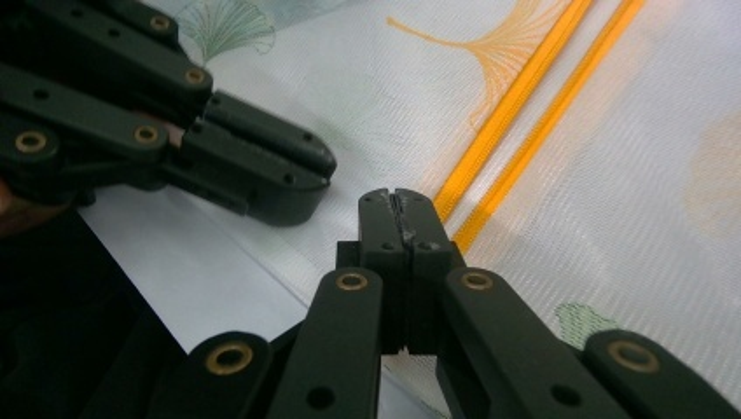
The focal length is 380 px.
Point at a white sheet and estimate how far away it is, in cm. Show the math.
Position in the image: (201, 269)
Opposite edges: (150, 305), (223, 232)
Apparent size = √((223 - 150)² + (305 - 232)²) = 103 px
Real size ≈ 3.6 cm
Depth = focal length × real size / apparent size = 380 × 3.6 / 103 = 13.3 cm
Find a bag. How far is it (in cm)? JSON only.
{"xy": [612, 175], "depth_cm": 10.0}
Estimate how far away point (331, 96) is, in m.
0.140
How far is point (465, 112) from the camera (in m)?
0.119
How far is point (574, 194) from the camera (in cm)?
10.1
